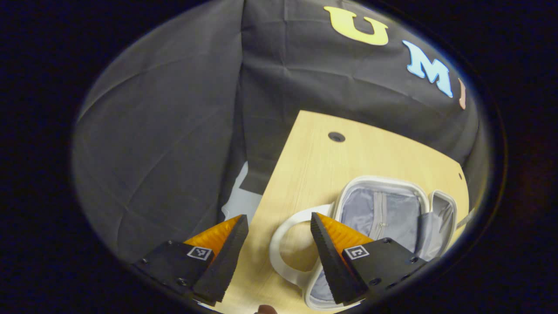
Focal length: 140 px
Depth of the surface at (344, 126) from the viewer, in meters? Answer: 0.540
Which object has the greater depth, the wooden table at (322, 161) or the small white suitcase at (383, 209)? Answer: wooden table
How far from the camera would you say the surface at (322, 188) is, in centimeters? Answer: 31.3
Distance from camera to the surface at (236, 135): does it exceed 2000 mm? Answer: No.
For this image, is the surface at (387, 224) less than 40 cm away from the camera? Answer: Yes.
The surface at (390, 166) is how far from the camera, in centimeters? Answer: 36.6
